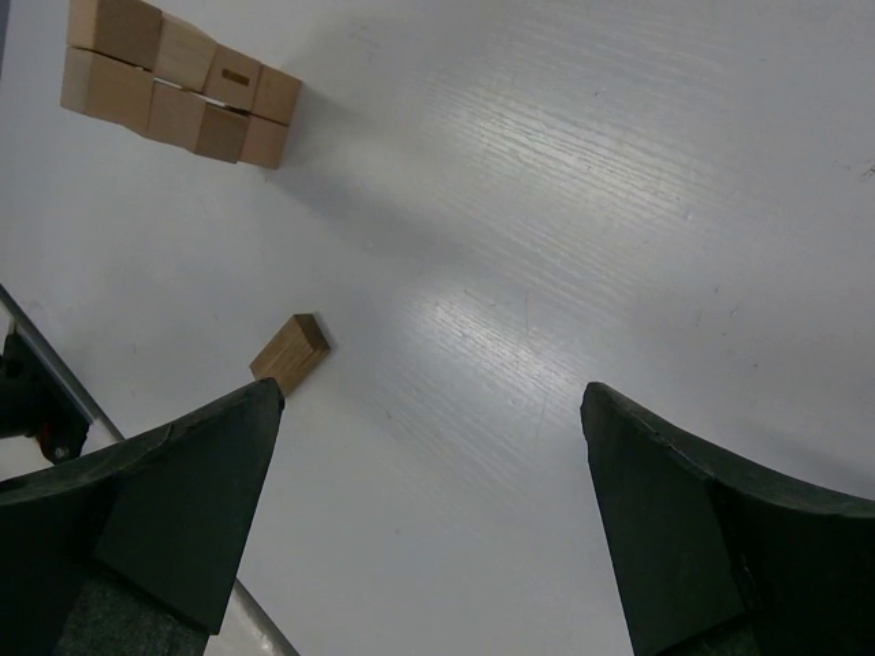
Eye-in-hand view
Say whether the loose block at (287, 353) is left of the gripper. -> Yes.
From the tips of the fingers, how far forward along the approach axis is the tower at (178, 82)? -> ~20.3 centimeters.
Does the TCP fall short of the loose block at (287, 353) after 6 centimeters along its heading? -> Yes.
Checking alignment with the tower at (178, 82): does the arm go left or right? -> Left.
